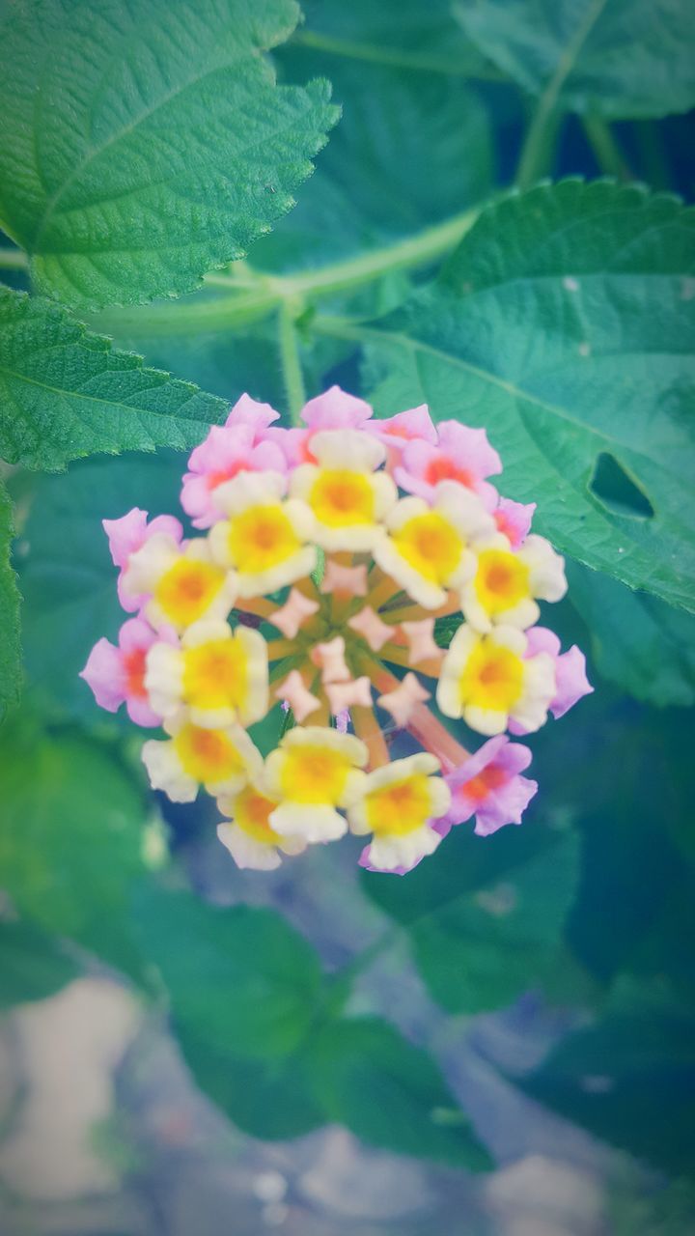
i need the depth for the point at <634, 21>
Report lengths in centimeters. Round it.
Looks like 13 centimeters.
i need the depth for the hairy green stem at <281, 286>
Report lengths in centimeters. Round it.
Looks like 12 centimeters.
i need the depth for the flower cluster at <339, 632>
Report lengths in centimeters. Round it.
Looks like 9 centimeters.
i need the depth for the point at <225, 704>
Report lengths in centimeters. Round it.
Looks like 8 centimeters.
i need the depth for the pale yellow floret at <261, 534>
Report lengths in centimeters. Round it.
Looks like 8 centimeters.
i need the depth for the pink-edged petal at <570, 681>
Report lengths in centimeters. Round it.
Looks like 9 centimeters.
